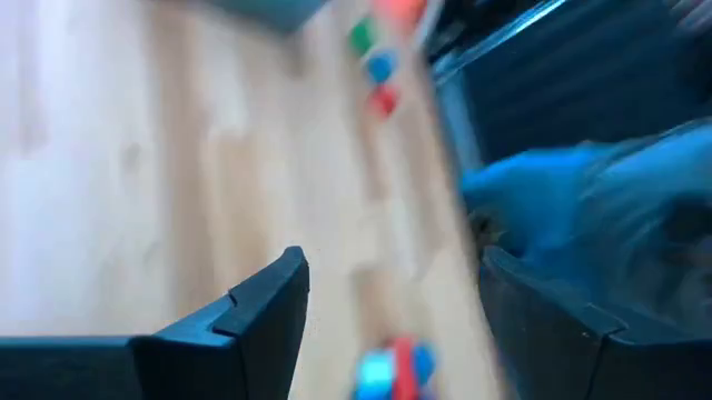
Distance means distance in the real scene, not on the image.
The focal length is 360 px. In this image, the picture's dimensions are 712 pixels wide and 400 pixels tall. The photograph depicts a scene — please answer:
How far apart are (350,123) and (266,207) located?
0.548ft

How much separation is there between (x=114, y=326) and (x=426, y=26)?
22.72 inches

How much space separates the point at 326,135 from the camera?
0.418m

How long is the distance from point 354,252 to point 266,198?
0.115 metres

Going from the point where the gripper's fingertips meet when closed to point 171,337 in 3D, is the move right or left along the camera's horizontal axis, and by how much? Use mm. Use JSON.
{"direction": "left", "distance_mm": 40}

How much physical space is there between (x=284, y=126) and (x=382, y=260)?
18.8cm

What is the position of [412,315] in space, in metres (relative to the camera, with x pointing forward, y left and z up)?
(0.431, -0.063, -0.134)

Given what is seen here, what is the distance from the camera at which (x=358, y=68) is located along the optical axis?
488mm

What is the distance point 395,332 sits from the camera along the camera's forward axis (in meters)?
0.407

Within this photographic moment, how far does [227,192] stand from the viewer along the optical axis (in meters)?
0.322

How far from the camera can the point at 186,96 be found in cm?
32.0

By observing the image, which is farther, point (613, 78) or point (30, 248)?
point (613, 78)

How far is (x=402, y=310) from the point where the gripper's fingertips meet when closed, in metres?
0.333

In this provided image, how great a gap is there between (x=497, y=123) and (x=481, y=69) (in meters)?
0.360

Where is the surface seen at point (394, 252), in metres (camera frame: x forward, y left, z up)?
(0.439, -0.042, -0.060)

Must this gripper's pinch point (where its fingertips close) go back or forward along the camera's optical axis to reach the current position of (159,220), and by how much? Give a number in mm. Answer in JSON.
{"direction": "forward", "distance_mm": 170}

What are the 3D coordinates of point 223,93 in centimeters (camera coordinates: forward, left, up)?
(34.4, 13.1, 10.5)

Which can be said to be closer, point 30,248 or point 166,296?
point 30,248

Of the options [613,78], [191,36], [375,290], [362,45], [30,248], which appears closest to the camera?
[30,248]

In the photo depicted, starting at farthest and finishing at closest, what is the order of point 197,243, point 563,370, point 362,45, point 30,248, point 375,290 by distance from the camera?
1. point 362,45
2. point 375,290
3. point 197,243
4. point 30,248
5. point 563,370

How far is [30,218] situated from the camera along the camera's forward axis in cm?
23.0

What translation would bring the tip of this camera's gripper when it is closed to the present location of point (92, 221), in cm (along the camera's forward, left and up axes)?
(14.1, 19.8, 0.6)

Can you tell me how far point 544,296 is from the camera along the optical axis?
2.85 inches

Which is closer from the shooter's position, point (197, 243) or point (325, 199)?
point (197, 243)

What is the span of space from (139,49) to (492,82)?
6.774 feet

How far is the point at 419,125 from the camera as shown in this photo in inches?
21.52

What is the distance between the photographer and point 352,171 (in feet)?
1.410
